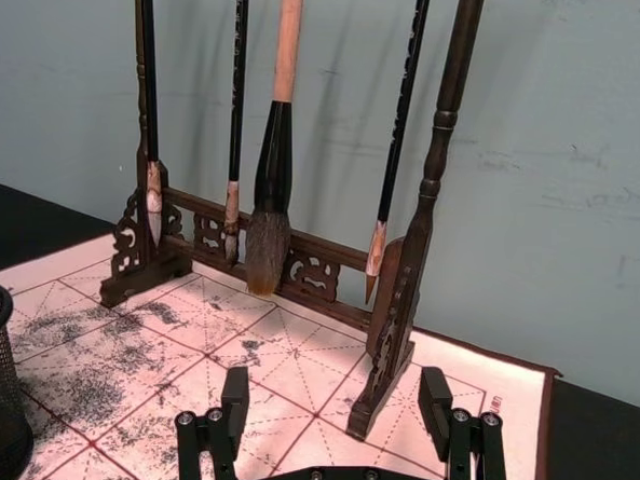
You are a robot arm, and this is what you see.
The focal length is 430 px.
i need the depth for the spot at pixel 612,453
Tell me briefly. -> The range from the camera to the spot at pixel 612,453 is 284mm.
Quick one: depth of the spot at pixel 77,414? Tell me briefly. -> The spot at pixel 77,414 sits 264mm from the camera.
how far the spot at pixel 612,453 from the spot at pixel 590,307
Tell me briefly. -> The spot at pixel 612,453 and the spot at pixel 590,307 are 108mm apart.
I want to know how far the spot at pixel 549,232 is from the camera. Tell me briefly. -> The camera is separated from the spot at pixel 549,232 by 340mm.
